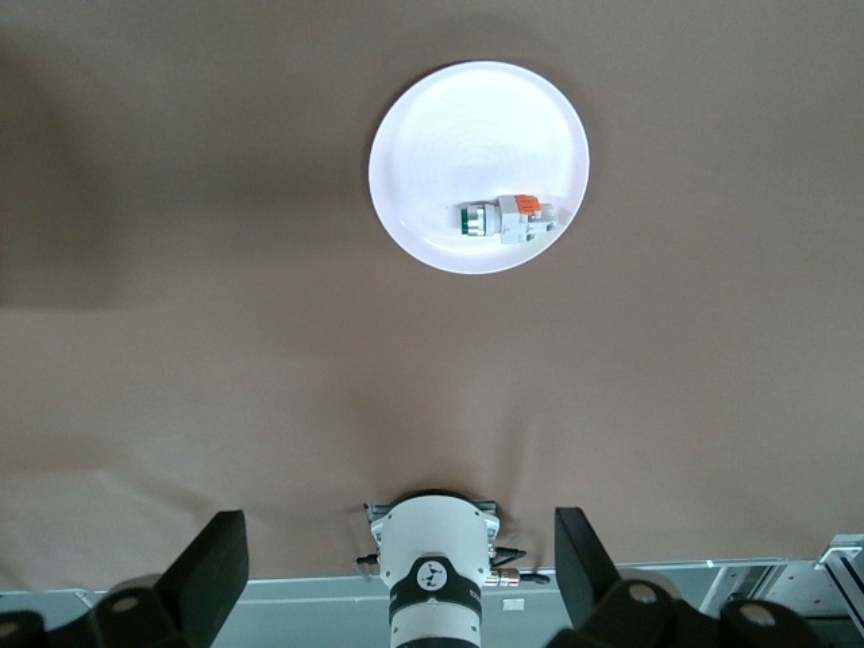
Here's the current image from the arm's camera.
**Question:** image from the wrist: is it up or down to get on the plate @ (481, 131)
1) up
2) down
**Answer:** 1

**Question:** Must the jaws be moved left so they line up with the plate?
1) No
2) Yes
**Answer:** 1

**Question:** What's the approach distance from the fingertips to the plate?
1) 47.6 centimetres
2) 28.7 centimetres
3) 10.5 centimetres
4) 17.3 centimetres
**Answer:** 2

